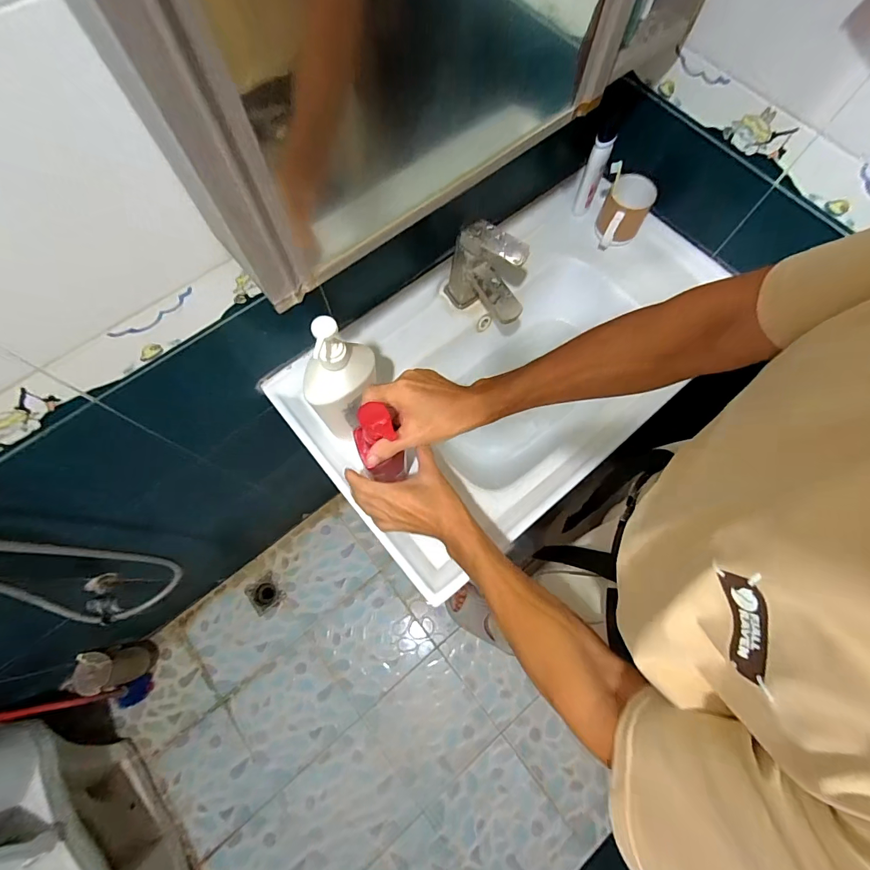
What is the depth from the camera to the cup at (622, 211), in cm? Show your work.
Edges: (640, 174), (602, 249)
Real span across the view ≈ 16.0 cm
Apparent span = √((640 - 602)² + (249 - 174)²) = 84 px
Focal length ≈ 420 px
Depth = focal length · real span / apparent span = 420 · 16.0 / 84 = 80.0 cm
